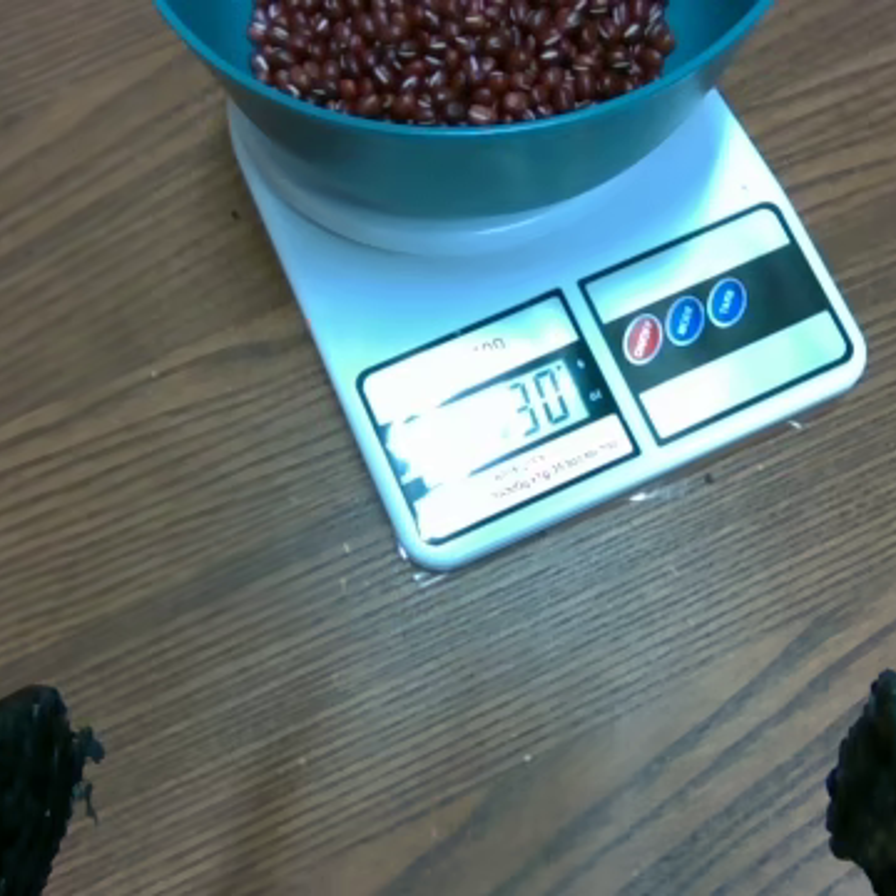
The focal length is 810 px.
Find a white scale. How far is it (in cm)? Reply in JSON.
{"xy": [578, 339], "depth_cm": 24.1}
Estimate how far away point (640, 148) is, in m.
0.20
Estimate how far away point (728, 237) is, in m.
0.25
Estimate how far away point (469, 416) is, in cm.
23.6
